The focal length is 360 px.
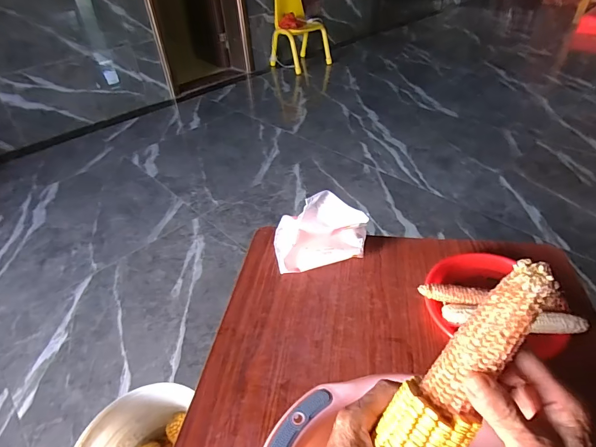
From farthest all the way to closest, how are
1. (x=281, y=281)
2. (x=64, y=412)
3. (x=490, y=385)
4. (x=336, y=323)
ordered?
(x=64, y=412) > (x=281, y=281) > (x=336, y=323) > (x=490, y=385)

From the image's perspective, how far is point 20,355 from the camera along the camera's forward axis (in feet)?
3.35

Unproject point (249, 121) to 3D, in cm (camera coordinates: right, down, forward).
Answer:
(-31.9, -66.9, 238.0)

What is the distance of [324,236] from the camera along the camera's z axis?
2.201 feet

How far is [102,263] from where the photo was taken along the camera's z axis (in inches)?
52.33

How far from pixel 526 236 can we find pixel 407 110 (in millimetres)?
1422

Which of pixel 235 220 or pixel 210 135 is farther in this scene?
pixel 210 135

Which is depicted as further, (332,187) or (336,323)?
(332,187)

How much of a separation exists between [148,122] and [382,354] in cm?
223.1

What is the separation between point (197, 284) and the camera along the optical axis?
1261mm

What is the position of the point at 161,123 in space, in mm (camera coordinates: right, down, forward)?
(-867, -632, 2300)

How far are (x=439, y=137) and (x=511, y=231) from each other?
997 millimetres

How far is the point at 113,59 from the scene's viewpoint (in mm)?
2373

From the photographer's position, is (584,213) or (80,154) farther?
(80,154)

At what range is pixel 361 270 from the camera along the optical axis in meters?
0.67

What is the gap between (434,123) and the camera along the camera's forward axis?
7.932ft

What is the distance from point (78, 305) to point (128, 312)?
0.17 meters

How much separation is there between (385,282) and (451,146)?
174.9 cm

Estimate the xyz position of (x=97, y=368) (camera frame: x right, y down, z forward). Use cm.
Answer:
(-55.7, 40.2, 100.7)

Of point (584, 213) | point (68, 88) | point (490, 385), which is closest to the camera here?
point (490, 385)

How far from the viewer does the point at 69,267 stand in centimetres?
130.5

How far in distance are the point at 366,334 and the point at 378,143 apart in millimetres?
1675

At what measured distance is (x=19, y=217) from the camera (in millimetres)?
1494
